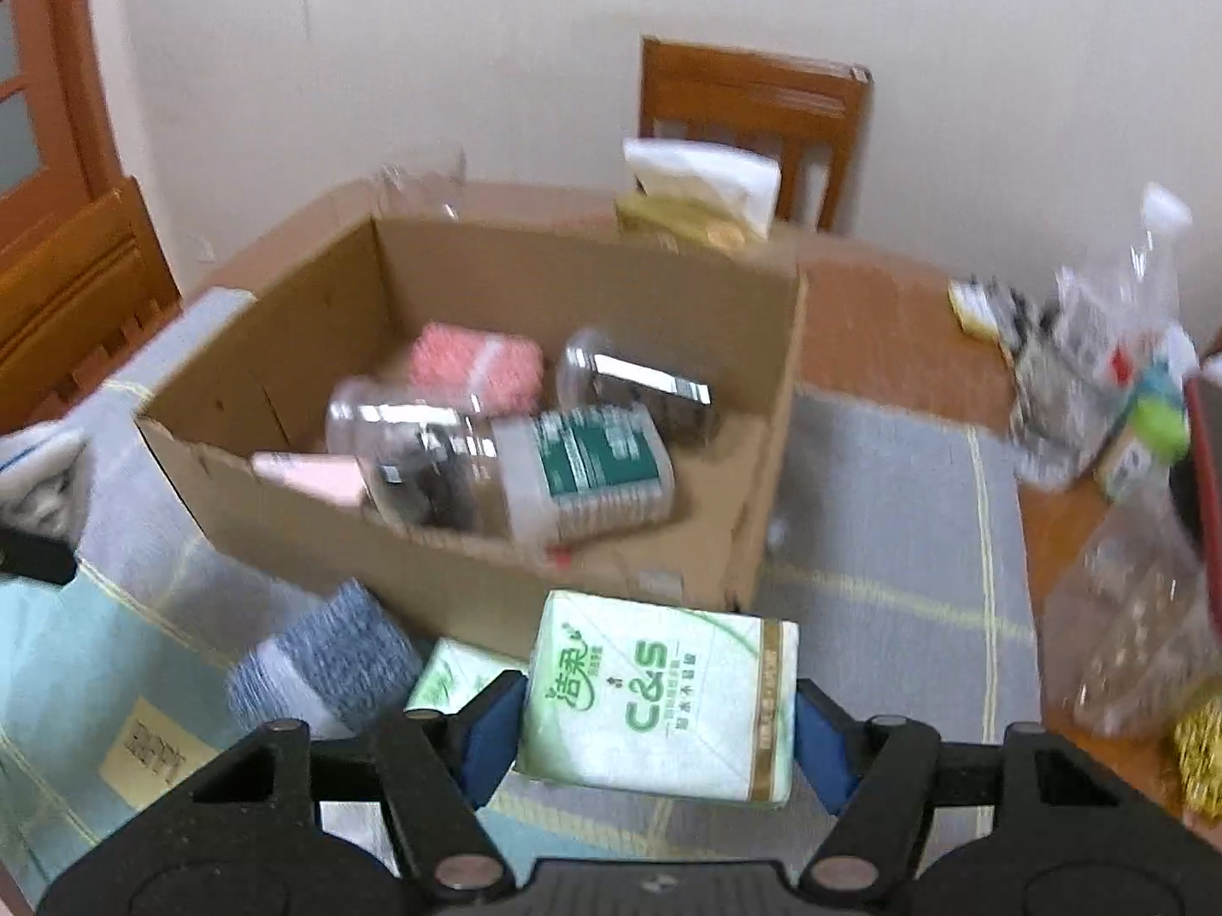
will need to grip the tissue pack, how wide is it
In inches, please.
about 1.5 inches
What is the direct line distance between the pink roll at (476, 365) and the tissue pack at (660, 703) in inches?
about 11.7 inches
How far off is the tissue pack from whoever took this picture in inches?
about 4.7 inches
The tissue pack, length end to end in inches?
about 2.1 inches
